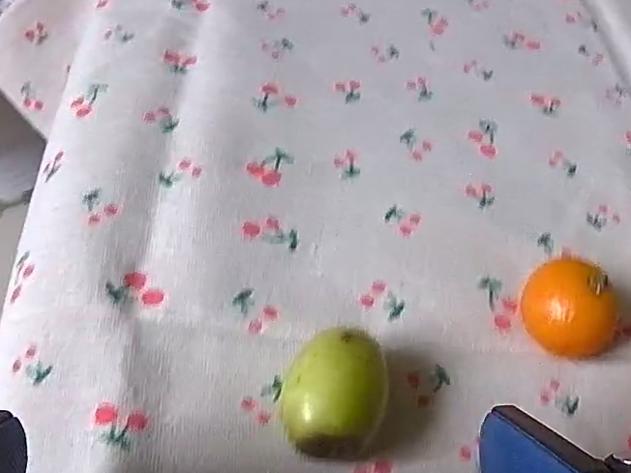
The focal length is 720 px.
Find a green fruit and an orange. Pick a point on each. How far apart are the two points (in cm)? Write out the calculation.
Green fruit: pixel (334, 383), depth ≈ 17.0 cm
Orange: pixel (565, 300), depth ≈ 19.3 cm
Gap in the image plane ≈ 7.2 cm
Depth gap = 19.3 - 17.0 = 2.3 cm
Total distance = √(gap in the image plane² + depth gap²) = √(7.2² + 2.3²) = 7.6 cm
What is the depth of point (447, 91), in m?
0.282
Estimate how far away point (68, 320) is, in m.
0.200
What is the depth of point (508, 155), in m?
0.260
